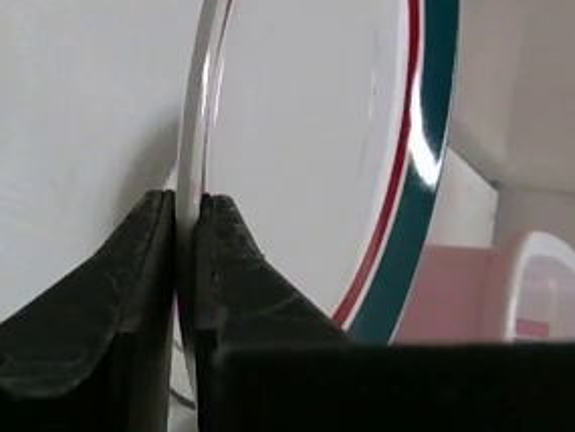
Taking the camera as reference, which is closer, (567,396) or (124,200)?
(567,396)

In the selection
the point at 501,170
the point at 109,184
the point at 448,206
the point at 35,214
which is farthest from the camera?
the point at 501,170

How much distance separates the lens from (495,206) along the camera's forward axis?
1038mm

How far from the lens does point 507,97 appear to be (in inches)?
27.86

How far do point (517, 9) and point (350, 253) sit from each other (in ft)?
1.142

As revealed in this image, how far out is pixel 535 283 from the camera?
2.658 feet

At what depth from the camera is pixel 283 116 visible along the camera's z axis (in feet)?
0.617

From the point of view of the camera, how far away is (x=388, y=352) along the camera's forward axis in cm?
3.6

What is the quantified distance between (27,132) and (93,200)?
58 mm

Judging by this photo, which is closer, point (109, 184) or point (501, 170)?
point (109, 184)

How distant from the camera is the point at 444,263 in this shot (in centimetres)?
58.2

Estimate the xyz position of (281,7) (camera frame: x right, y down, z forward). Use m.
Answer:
(-0.001, -0.047, 0.175)

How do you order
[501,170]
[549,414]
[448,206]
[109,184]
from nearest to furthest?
[549,414], [109,184], [448,206], [501,170]

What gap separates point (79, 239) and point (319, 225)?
0.686 feet

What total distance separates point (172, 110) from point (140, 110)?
28mm

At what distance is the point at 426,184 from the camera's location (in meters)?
0.266

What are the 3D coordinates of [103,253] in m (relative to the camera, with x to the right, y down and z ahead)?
(-0.025, 0.005, 0.108)

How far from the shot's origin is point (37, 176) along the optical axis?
363mm

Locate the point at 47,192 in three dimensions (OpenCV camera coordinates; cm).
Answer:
(-11.5, -1.1, 37.0)

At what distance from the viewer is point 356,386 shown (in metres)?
0.034

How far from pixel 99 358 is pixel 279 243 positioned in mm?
127

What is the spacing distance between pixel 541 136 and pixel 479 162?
0.476 ft
